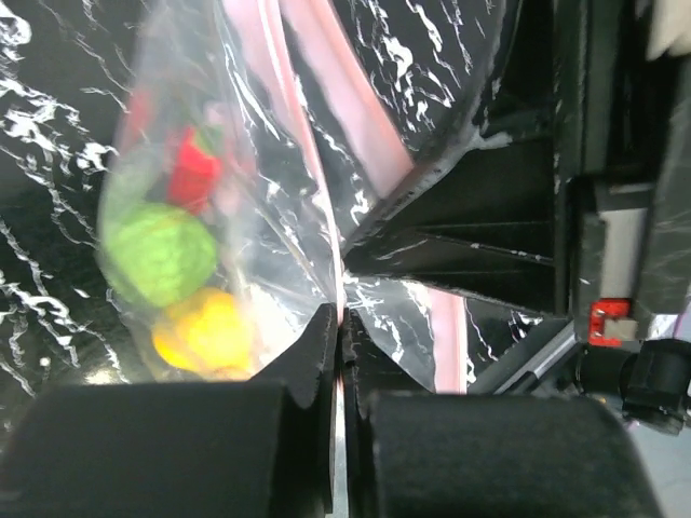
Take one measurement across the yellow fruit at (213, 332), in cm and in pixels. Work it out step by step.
Real span ≈ 7.9 cm
Edges: (152, 332), (251, 332)
Apparent span = 251 − 152 = 99 px
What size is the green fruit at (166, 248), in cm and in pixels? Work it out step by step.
Real span ≈ 8.9 cm
Edges: (109, 282), (204, 227)
Apparent span = √((204 − 109)² + (282 − 227)²) = 110 px
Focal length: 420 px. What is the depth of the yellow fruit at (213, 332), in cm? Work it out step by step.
Distance = focal length × real span ÷ apparent span = 420 × 7.9 ÷ 99 = 33.5 cm
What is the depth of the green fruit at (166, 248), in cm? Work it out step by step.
Distance = focal length × real span ÷ apparent span = 420 × 8.9 ÷ 110 = 34.0 cm
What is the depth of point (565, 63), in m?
0.074
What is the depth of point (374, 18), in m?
0.443
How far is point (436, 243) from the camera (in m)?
0.139
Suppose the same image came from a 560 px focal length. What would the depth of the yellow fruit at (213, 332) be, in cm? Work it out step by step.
Distance = focal length × real span ÷ apparent span = 560 × 7.9 ÷ 99 = 44.7 cm
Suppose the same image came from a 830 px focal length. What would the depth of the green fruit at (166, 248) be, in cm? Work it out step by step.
Distance = focal length × real span ÷ apparent span = 830 × 8.9 ÷ 110 = 67.2 cm
